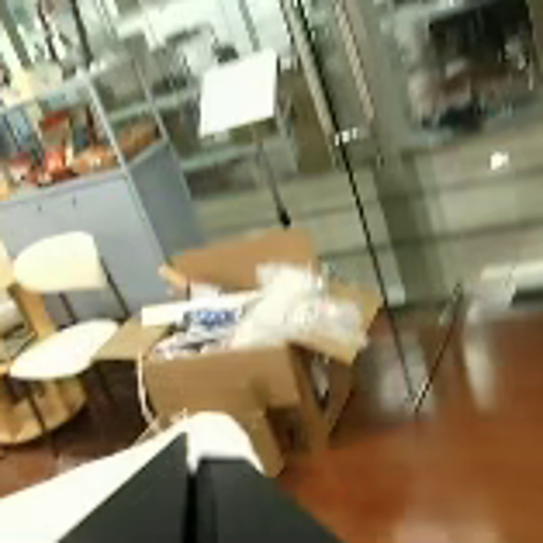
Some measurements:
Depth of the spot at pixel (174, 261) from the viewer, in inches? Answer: ~103.6 inches
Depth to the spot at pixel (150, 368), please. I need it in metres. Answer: ~2.347 metres
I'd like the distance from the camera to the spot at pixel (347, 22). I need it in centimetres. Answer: ~258.3 centimetres
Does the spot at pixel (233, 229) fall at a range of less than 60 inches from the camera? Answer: No
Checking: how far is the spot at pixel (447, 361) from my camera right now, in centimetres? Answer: ~252.6 centimetres
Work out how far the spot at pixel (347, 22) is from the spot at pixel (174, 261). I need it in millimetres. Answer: ~939 millimetres
